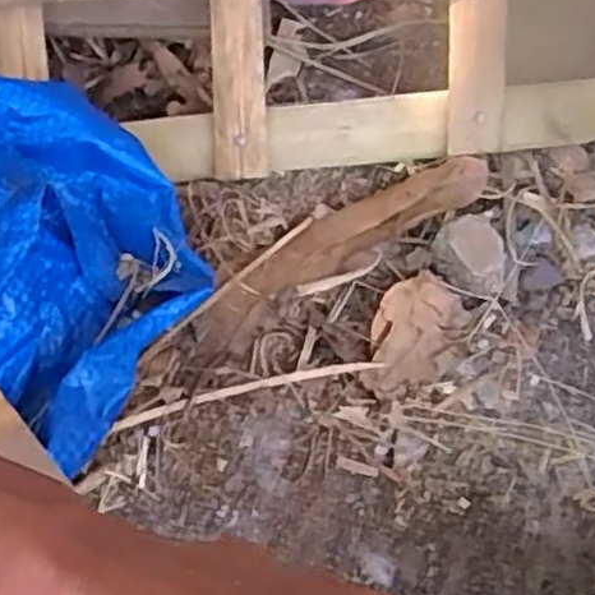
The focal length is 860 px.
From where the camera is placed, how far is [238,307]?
0.383 metres

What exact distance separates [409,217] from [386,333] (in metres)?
0.059

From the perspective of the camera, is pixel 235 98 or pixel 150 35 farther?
pixel 150 35

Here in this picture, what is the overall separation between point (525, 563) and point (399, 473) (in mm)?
59

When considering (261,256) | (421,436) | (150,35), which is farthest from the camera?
(150,35)

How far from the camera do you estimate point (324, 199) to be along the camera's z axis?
1.339ft

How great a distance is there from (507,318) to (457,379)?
3.8 cm

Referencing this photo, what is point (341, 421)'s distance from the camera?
14.24 inches

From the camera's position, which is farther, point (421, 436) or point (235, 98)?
point (235, 98)

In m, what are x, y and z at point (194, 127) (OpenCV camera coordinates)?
(-0.049, -0.082, 0.411)

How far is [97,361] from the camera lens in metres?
0.317

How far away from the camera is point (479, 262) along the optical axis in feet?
1.209

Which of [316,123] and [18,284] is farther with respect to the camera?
[316,123]

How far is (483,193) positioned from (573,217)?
4.4 cm

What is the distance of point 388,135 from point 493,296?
0.093 m

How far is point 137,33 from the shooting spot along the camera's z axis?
43.9 cm

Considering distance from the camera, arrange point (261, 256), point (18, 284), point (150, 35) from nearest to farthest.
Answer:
point (18, 284) → point (261, 256) → point (150, 35)

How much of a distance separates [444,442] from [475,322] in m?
0.058

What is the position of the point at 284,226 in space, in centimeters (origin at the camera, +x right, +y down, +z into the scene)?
(-0.6, -3.4, 40.3)

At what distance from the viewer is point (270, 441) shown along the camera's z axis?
1.190 ft

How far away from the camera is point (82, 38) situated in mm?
448

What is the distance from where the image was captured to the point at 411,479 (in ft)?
1.156

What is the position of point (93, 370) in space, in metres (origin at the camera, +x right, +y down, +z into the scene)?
(-0.074, 0.027, 0.317)
